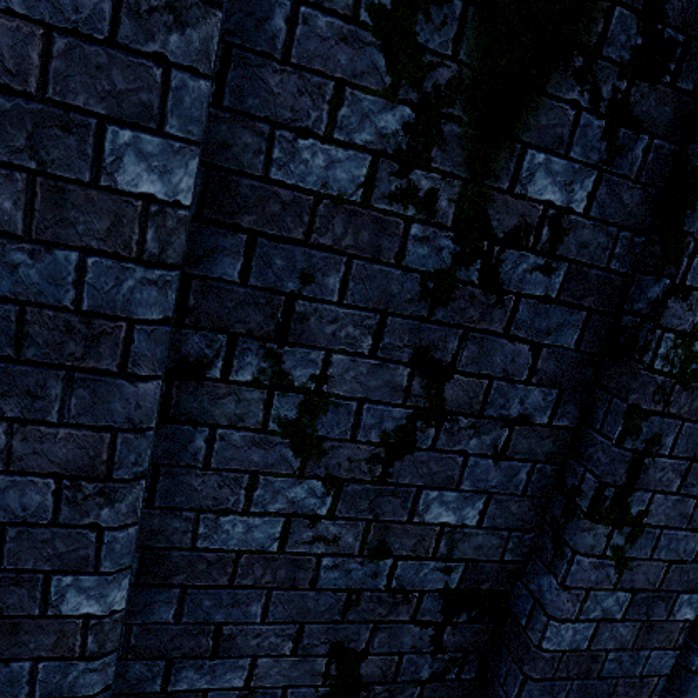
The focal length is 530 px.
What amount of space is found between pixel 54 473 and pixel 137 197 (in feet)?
3.05

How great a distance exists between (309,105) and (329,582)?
2052mm

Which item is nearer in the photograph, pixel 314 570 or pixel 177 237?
pixel 177 237

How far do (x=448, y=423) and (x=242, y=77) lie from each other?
1.60 metres

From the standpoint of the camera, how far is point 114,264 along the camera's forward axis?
1616 millimetres

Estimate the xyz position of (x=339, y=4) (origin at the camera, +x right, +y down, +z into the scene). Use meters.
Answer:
(-0.03, -1.16, 1.79)

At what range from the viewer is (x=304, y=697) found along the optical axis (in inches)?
107

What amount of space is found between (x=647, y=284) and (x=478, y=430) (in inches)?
38.6

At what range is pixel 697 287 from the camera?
212 centimetres

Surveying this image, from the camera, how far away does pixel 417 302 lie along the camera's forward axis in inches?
85.8

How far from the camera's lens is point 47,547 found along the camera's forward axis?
185cm

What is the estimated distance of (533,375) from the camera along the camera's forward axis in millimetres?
2418

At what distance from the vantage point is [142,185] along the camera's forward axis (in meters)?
1.57

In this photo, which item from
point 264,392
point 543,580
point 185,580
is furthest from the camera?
point 543,580

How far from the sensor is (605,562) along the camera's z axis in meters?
2.49

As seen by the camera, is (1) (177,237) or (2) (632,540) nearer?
(1) (177,237)

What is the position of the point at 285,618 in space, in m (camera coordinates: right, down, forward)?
(-0.29, 1.27, 2.53)

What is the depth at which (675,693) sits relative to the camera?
3.00 metres

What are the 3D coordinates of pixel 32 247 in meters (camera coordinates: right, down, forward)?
(-0.90, -0.29, 1.56)

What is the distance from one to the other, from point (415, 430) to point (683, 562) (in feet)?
5.20

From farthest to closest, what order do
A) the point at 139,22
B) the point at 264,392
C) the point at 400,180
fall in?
1. the point at 264,392
2. the point at 400,180
3. the point at 139,22

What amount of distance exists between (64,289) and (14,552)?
0.92 metres

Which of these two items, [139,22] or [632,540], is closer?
[139,22]
